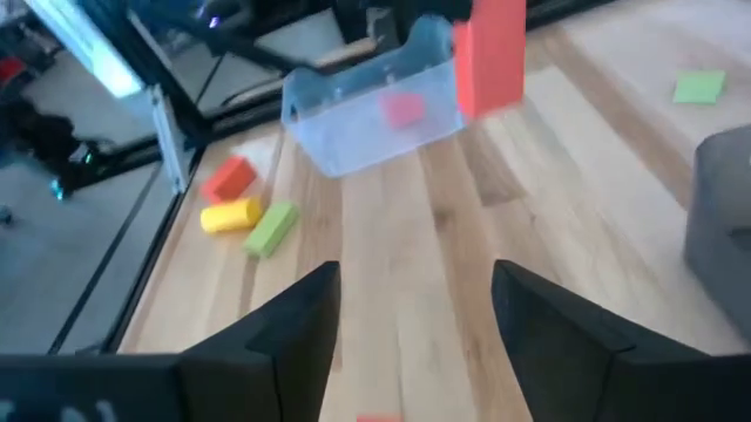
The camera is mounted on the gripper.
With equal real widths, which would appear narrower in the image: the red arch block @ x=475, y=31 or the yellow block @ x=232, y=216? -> The yellow block
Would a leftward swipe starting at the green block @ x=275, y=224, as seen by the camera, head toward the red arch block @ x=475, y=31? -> No
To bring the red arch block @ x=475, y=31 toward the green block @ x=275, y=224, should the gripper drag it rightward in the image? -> No
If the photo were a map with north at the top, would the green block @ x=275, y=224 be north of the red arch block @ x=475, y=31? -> No
